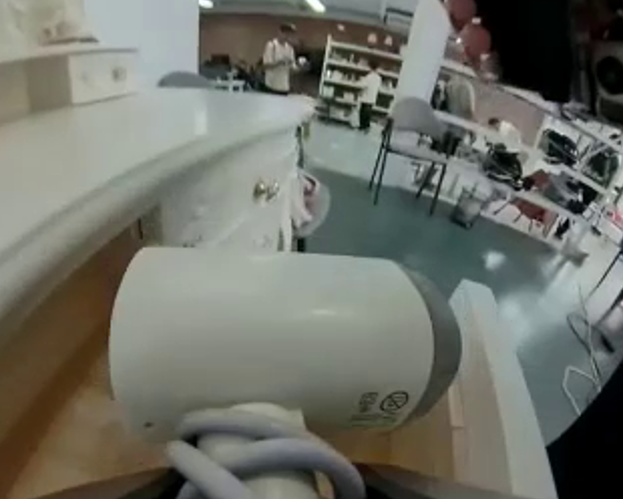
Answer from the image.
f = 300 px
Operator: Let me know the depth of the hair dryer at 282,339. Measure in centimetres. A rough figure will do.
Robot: 7 centimetres from the camera.
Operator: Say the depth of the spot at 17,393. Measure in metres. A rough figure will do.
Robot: 0.12 metres, roughly.
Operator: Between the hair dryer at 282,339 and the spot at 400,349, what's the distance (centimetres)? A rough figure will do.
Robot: About 3 centimetres.
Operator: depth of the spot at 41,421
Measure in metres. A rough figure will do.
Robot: Looks like 0.13 metres.
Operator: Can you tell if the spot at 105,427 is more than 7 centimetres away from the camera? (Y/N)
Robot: Y
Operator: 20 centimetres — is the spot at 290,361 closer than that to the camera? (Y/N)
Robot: Y
